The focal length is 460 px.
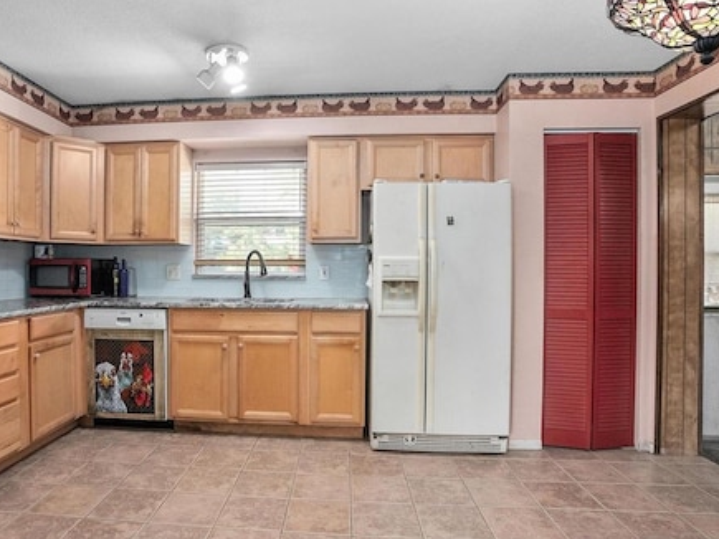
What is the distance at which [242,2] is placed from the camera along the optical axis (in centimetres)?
219

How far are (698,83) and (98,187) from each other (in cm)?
396

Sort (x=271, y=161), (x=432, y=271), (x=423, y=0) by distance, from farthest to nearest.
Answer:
1. (x=271, y=161)
2. (x=432, y=271)
3. (x=423, y=0)

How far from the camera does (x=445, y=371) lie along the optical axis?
3.03 m

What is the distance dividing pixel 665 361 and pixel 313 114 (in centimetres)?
288

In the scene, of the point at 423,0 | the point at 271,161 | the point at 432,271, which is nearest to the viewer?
the point at 423,0

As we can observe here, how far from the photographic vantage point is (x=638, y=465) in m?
2.99

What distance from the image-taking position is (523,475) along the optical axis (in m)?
2.77

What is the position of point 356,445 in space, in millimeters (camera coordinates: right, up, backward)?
(-42, -1181, -3093)

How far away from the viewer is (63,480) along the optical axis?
90.4 inches

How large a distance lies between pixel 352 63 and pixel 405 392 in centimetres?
212

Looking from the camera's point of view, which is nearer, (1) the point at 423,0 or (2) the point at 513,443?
(1) the point at 423,0

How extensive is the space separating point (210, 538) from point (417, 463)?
137cm

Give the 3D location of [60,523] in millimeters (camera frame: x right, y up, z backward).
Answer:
(-1356, -1149, -1904)

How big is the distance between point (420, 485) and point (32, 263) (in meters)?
3.16

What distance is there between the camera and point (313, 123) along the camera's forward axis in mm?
3478

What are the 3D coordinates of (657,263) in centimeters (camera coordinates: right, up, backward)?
(185, 3, -319)

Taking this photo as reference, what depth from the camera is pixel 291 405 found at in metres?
3.10

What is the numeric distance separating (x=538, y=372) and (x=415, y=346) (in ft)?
2.76

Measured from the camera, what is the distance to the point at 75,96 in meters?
3.27

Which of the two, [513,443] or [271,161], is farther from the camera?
[271,161]

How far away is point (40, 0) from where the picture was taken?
6.79ft
